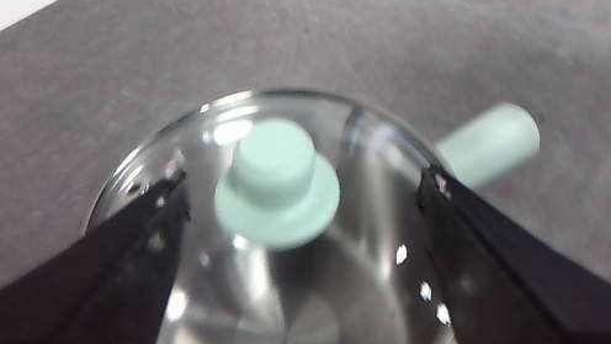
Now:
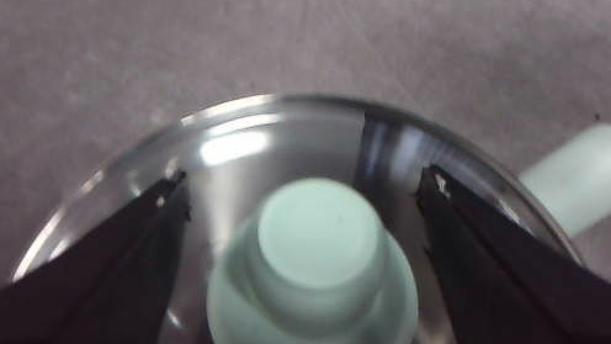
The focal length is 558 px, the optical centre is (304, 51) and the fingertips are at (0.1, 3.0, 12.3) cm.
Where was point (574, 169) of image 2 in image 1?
[477, 136]
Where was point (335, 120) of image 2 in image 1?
[304, 108]
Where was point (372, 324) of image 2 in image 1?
[310, 205]
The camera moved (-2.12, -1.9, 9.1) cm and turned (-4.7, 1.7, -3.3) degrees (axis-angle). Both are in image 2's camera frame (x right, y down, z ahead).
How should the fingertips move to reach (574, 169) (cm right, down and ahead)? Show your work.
Same point in image 1: (477, 136)
Lens distortion: small
With the camera's turn undone = (477, 136) rotated by (4.7, -1.7, 3.3) degrees = (454, 98)
Disparity in x = 454 - 574 = -120 px
Pixels from centre = 454 - 304 = 150 px
Depth = (focal length * move right - pixels from centre * move ahead) / disparity = (558 * (-2.12) - 150 * 9.1) / (-120) = (-1182.96 - 1365) / (-120) = -2547.96 / (-120) = 21.2 cm
Right of the camera = (x - centre x) * depth / focal length = (574 - 304) * 21.2 / 558 = 10.3 cm
Down from the camera = (y - centre y) * depth / focal length = (169 - 51) * 21.2 / 558 = 4.5 cm
Offset = (right, down, depth) - fingertips = (10.3, 4.5, 21.2) - (0.1, 3.0, 12.3) = (10.2, 1.5, 8.9) cm
Would closing now pinch that exact spot? no
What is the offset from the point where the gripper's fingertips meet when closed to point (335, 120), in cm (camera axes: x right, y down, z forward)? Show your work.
Same point in image 1: (304, 108)
Lens distortion: small
With the camera's turn undone = (304, 108) rotated by (4.7, -1.7, 3.3) degrees = (286, 62)
Disparity in y = 62 - 120 = -58 px
Pixels from centre = 62 - 51 = 11 px
Depth = (focal length * move down - pixels from centre * move ahead) / disparity = (558 * (-1.9) - 11 * 9.1) / (-58) = (-1060.2 - 100.1) / (-58) = -1160.3 / (-58) = 20.0 cm
Right of the camera = (x - centre x) * depth / focal length = (335 - 304) * 20.0 / 558 = 1.1 cm
Down from the camera = (y - centre y) * depth / focal length = (120 - 51) * 20.0 / 558 = 2.5 cm
Offset = (right, down, depth) - fingertips = (1.1, 2.5, 20.0) - (0.1, 3.0, 12.3) = (1.0, -0.5, 7.7) cm
Would closing now pinch that exact spot? no
